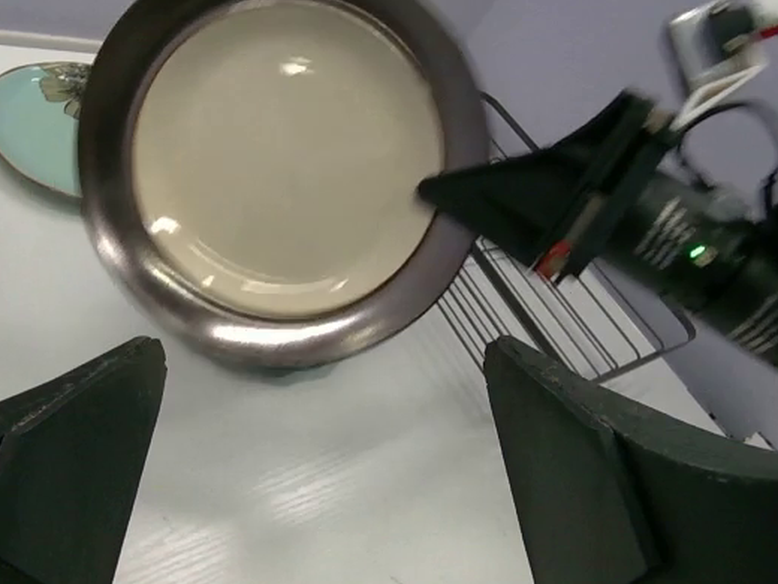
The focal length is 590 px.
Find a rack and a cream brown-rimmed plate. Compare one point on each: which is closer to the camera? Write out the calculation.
Rack: pixel (584, 321), depth ≈ 74.7 cm
Cream brown-rimmed plate: pixel (274, 98), depth ≈ 32.8 cm
Depths: 32.8 < 74.7
Closer to the camera: cream brown-rimmed plate
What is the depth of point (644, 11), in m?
0.787
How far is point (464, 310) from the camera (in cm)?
64.6
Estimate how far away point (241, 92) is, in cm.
32.7
